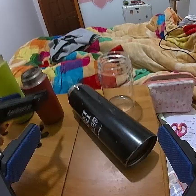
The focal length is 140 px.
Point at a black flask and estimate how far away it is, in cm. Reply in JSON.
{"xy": [112, 124], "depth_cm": 20.0}
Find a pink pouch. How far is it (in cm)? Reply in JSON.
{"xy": [172, 94], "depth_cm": 43.4}
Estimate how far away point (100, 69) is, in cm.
26.9
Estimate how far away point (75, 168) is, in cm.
21.0
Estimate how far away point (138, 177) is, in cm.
17.6
